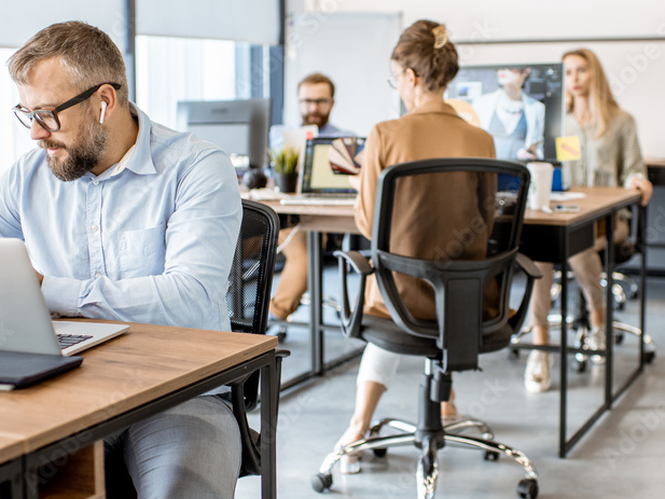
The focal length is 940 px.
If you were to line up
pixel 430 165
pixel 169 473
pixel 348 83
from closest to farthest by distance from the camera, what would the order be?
pixel 169 473 < pixel 430 165 < pixel 348 83

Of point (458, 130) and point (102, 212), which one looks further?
point (458, 130)

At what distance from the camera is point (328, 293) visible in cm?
571

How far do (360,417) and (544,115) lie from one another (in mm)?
1367

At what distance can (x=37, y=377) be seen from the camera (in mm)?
1254

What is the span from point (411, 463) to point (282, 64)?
4.27 m

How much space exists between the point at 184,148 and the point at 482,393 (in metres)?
2.17

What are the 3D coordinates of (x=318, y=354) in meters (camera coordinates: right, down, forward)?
(-0.06, 0.44, 3.92)

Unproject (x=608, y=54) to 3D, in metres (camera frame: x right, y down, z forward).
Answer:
(1.86, -1.31, 6.25)

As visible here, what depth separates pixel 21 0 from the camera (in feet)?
14.1

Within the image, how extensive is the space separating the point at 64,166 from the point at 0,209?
23 centimetres

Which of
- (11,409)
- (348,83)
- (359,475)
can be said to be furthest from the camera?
(348,83)

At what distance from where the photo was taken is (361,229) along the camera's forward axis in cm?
269

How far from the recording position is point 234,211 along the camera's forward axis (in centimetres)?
179

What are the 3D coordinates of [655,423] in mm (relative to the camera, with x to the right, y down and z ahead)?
(1145, 614, 3279)

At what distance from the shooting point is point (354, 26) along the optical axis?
6287mm

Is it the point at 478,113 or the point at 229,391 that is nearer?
the point at 229,391

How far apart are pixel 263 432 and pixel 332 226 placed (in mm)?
1911

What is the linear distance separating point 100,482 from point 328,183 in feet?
8.48

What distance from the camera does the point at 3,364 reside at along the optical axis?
1300mm

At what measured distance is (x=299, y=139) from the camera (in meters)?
4.10

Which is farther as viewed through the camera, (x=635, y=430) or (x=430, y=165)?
(x=635, y=430)

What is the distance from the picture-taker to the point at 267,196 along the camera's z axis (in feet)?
12.3
